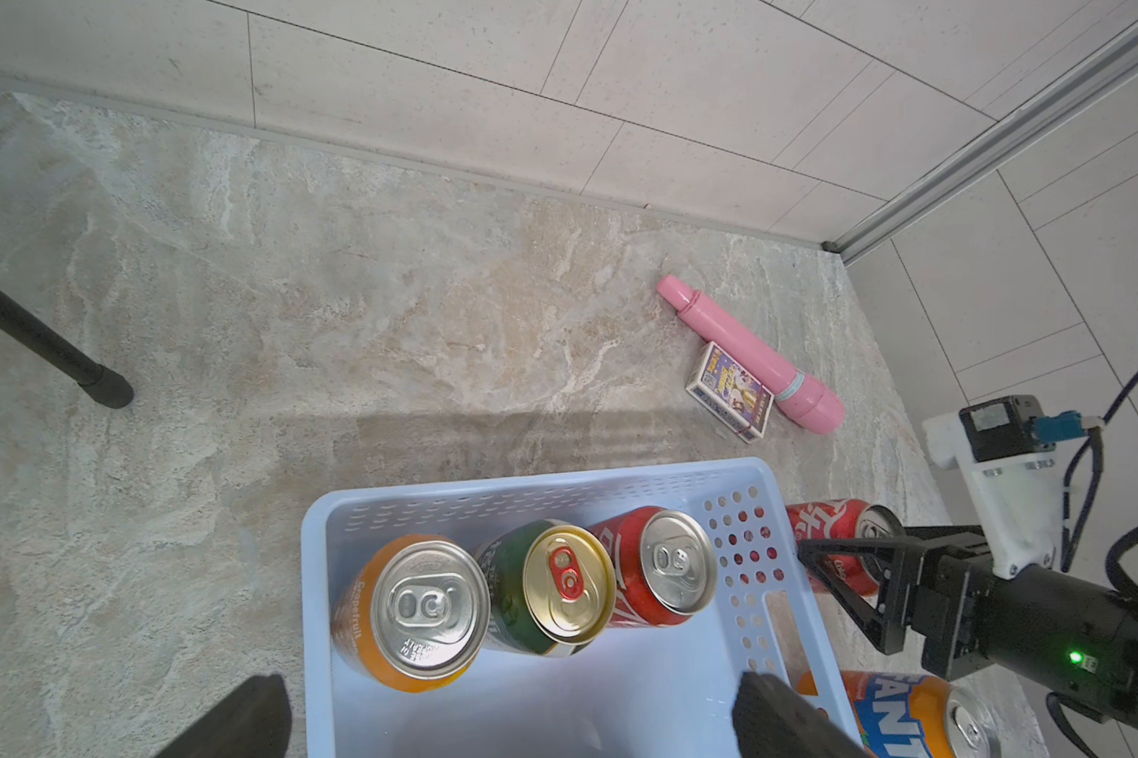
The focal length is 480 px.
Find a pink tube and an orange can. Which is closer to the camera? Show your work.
Pink tube: at (806, 398), depth: about 49.0 cm
Orange can: at (411, 615), depth: about 20.5 cm
Comparison: 20.5 < 49.0
Answer: orange can
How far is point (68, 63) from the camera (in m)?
0.34
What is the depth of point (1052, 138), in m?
0.53
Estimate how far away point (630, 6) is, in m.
0.38
